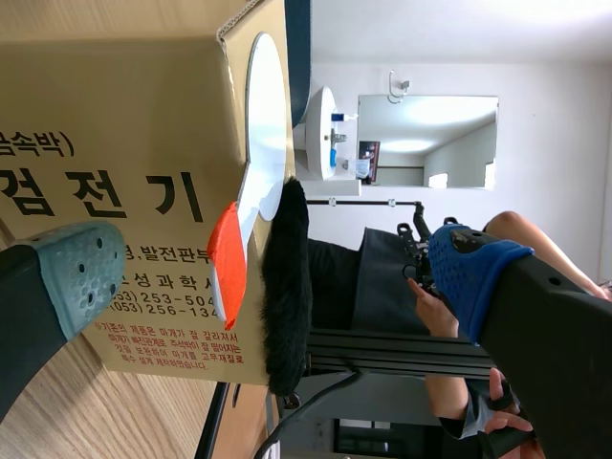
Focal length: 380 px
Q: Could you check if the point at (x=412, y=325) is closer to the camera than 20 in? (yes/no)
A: No
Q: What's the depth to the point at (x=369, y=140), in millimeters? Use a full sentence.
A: The range from the camera to the point at (x=369, y=140) is 2634 mm.
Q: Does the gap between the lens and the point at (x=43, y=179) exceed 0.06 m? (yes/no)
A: Yes
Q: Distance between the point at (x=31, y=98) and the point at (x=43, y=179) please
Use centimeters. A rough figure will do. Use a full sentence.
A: distance from the point at (x=31, y=98) to the point at (x=43, y=179) is roughly 3 cm
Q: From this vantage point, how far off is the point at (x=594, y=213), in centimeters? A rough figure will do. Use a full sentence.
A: The camera is separated from the point at (x=594, y=213) by 226 cm.
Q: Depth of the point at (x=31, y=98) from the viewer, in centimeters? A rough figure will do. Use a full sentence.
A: The range from the camera to the point at (x=31, y=98) is 11 cm.
